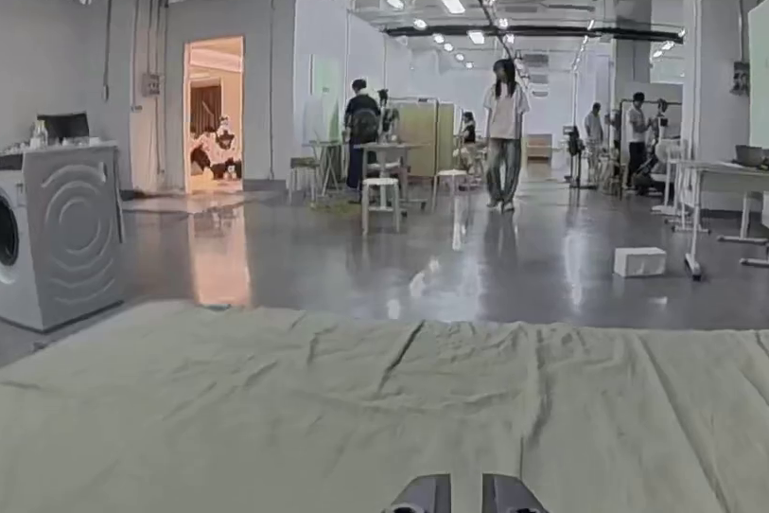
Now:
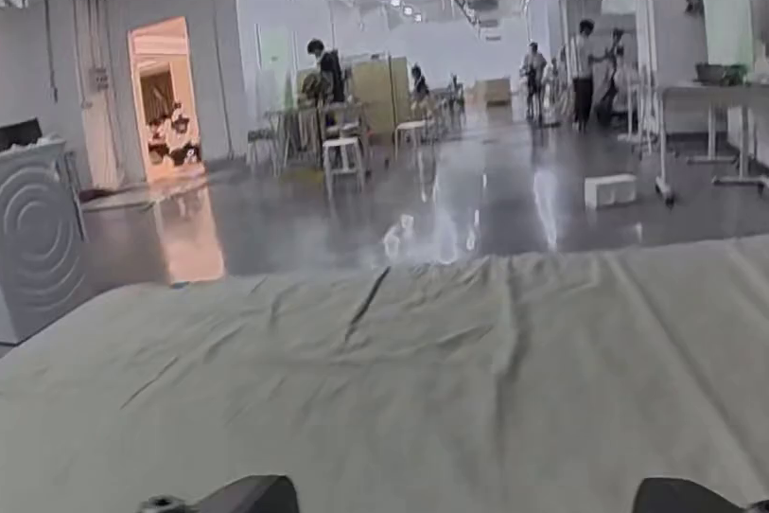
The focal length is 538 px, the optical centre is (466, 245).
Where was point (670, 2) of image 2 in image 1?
[717, 80]
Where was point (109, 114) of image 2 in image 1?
[156, 120]
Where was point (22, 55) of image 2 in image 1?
[79, 48]
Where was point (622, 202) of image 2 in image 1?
[651, 273]
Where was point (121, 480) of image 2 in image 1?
[158, 495]
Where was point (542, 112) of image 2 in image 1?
[580, 173]
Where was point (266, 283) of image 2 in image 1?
[305, 319]
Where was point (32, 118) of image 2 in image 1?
[81, 112]
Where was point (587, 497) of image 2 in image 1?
out of view
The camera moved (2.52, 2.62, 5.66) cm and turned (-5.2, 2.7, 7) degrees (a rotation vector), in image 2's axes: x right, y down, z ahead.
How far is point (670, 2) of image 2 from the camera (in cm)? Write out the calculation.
Same point in image 1: (717, 80)
Lens distortion: too large to triangulate
Depth by eye ~ 523.2 cm
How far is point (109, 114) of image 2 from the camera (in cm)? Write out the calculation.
Same point in image 1: (156, 120)
Lens distortion: too large to triangulate
Depth by eye ~ 638.5 cm
